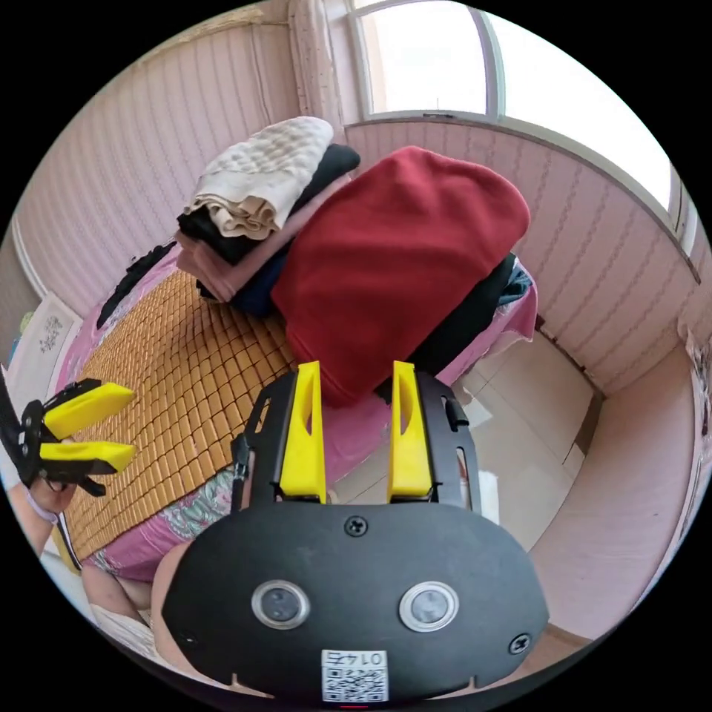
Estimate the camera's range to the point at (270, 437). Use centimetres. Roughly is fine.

7 centimetres

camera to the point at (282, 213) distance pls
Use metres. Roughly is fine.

0.19 metres

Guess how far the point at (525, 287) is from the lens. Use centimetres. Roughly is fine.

23 centimetres

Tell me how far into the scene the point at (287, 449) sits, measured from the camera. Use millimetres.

70 millimetres

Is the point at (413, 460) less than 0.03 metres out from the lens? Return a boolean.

false

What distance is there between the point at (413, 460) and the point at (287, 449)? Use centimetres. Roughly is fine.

5 centimetres

